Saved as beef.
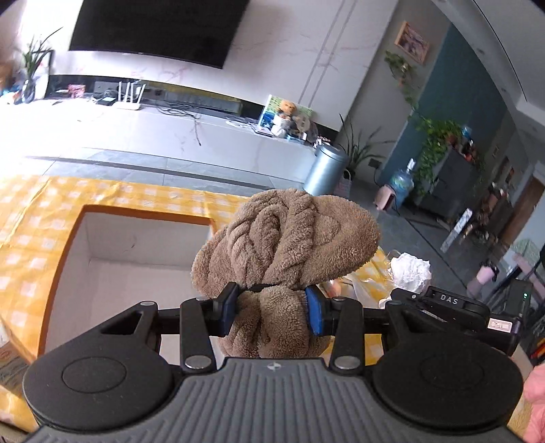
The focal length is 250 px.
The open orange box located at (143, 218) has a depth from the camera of thirty-four centimetres.
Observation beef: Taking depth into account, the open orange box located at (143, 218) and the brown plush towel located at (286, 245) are twenty-eight centimetres apart.
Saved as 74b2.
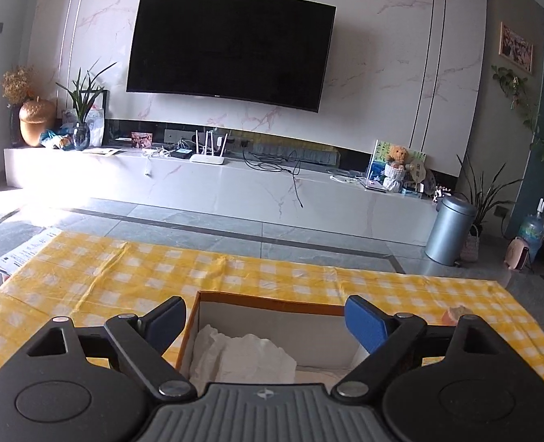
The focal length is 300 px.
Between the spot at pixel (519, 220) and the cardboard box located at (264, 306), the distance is two hundred eighty-one centimetres.
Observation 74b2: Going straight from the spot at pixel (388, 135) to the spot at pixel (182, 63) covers one hundred thirty-six centimetres.
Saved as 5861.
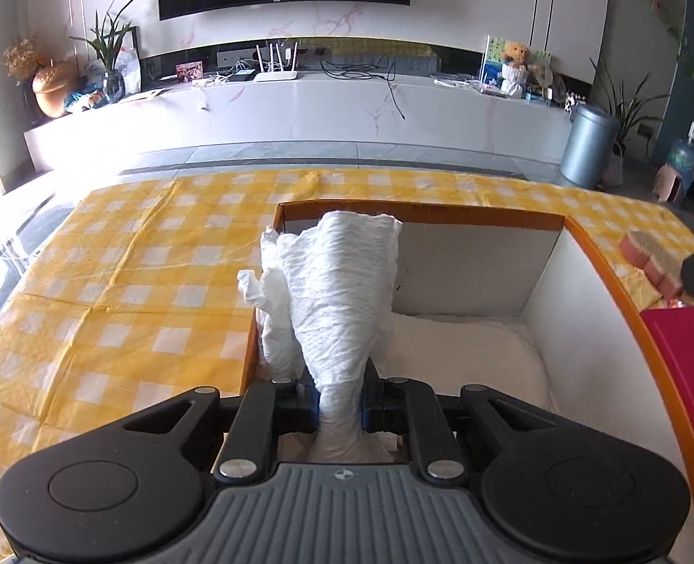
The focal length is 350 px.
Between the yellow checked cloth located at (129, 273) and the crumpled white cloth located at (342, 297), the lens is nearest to the crumpled white cloth.
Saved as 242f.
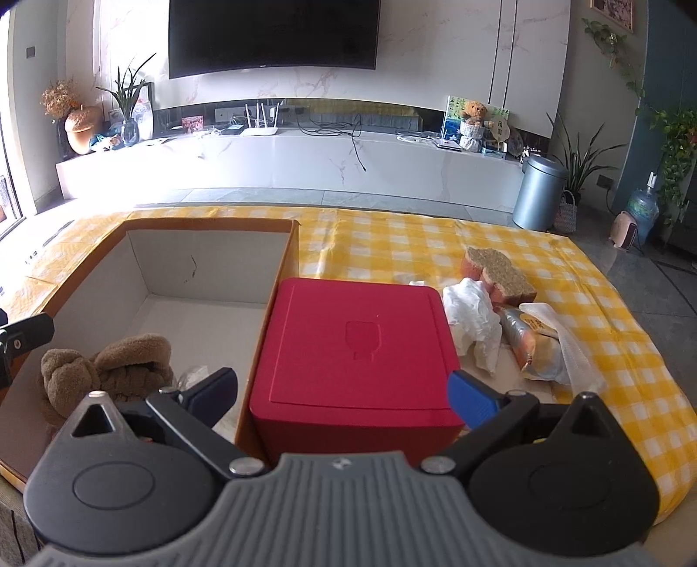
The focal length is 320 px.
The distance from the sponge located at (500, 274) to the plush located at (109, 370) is forty-five centimetres.
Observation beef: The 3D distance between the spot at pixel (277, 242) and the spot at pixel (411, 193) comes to three hundred five centimetres.
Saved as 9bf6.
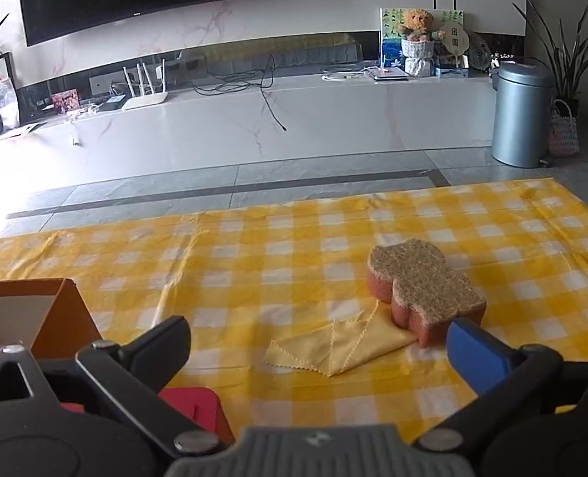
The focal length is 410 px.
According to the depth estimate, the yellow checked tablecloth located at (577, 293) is thirty-four centimetres from the camera.
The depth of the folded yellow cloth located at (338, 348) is thirty-three centimetres.
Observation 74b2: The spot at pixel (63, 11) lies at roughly one hundred forty centimetres from the camera.
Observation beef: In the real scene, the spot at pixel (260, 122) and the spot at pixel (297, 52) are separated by sixty-five centimetres, point to point.
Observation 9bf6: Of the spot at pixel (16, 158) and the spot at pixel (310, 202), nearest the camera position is the spot at pixel (310, 202).
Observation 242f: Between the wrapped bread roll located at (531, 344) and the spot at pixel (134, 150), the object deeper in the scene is the spot at pixel (134, 150).
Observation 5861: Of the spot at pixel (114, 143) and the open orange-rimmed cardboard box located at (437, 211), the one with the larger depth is the spot at pixel (114, 143).
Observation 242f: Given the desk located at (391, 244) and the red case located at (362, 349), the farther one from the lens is the desk.
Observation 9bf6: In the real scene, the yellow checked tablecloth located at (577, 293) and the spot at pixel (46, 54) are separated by two hundred seventeen centimetres, point to point.
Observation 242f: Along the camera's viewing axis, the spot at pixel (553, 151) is one hundred sixty-four centimetres out.
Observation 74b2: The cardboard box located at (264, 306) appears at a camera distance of thirty-two centimetres.
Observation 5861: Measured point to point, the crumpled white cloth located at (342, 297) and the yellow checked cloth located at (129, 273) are thirty-one centimetres apart.
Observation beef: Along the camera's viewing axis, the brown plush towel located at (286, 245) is fourteen centimetres out.
